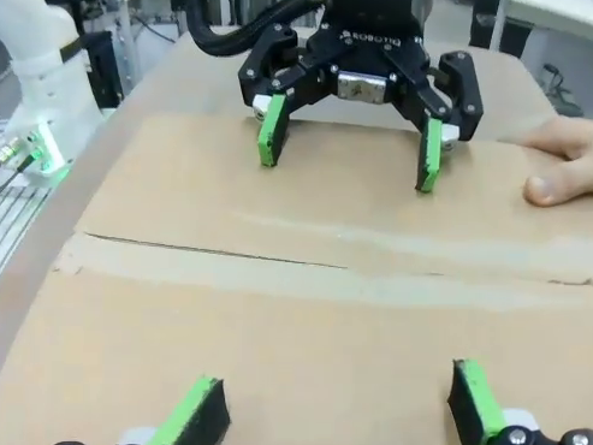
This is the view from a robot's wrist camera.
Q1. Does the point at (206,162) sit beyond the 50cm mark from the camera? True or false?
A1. false

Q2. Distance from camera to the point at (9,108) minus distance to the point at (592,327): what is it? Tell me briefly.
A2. Measured from the camera, the point at (9,108) sits behind the point at (592,327) by 213.0cm.

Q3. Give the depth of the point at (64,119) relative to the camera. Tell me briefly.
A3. Along the camera's viewing axis, the point at (64,119) is 59.9cm out.

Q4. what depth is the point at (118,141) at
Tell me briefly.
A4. Seen from the camera, the point at (118,141) lies at a depth of 46.1cm.

